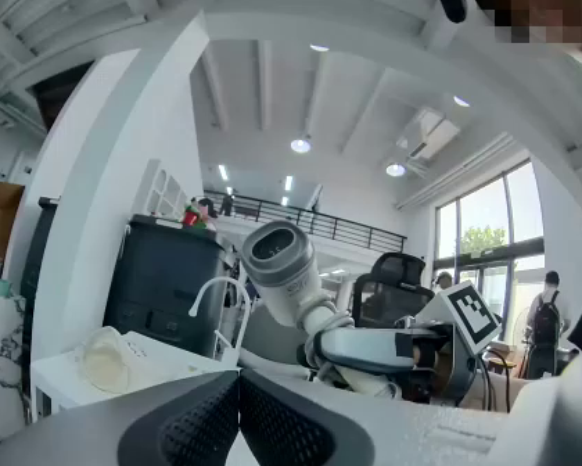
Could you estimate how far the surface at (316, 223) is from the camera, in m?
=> Looks like 6.709 metres.
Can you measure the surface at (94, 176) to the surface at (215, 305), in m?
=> approx 0.793 metres
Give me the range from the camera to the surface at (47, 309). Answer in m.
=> 0.432 metres from the camera.
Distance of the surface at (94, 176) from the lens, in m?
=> The camera is 0.593 metres from the surface at (94, 176).
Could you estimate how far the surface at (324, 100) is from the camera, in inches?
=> It's roughly 205.3 inches from the lens.
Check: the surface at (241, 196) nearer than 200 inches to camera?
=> No.
